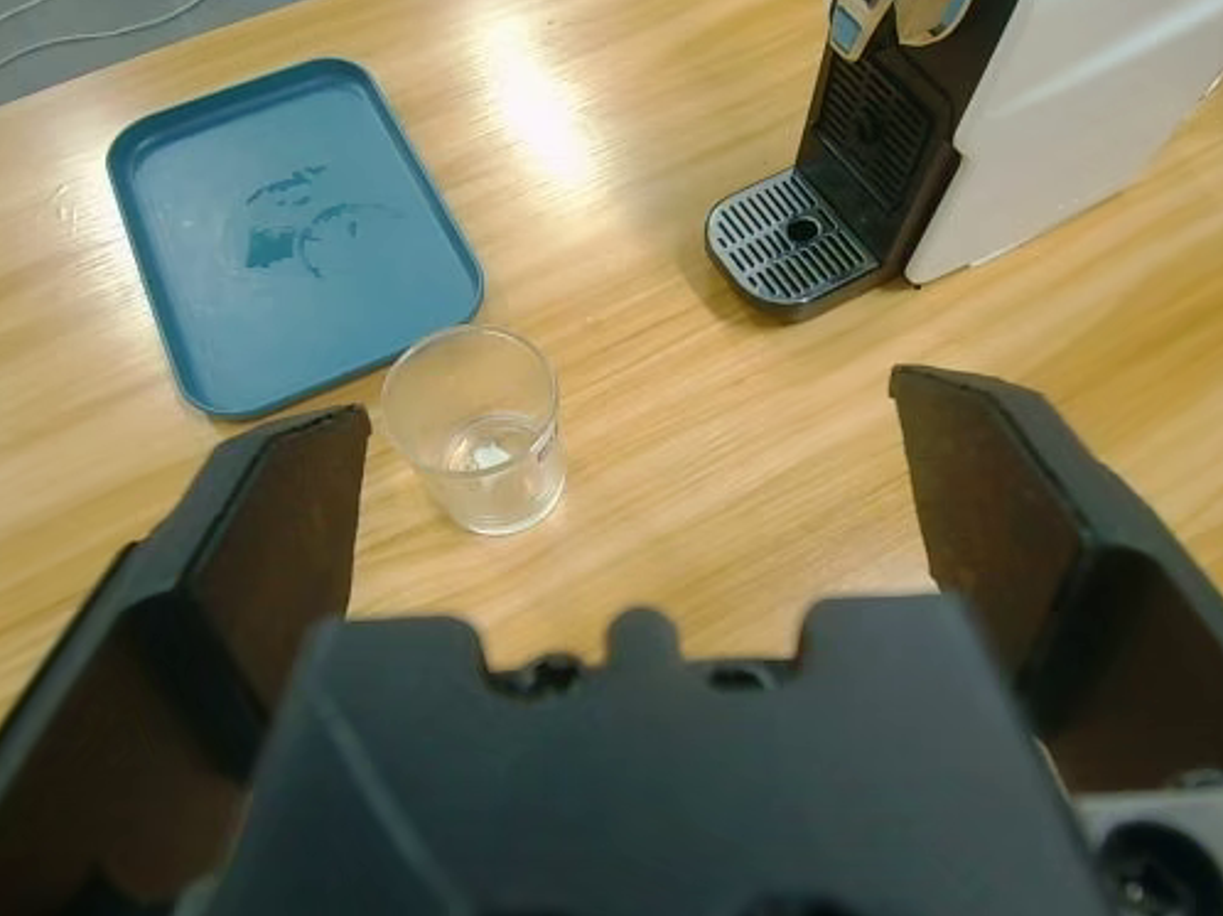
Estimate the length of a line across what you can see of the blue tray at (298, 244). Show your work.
True size ~ 17.2 cm
Edges: (145, 288), (426, 176)
Size in the image = sqrt((426 - 145)**2 + (288 - 176)**2) = 302 px
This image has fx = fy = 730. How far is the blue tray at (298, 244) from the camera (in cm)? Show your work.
Depth = focal length * true size / size in the image = 730 * 17.2 / 302 = 41.6 cm
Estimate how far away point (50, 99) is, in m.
0.480
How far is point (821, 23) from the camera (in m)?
0.518
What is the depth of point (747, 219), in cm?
41.1
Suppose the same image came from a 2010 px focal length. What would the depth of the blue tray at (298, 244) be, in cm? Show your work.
Depth = focal length * true size / size in the image = 2010 * 17.2 / 302 = 114.5 cm
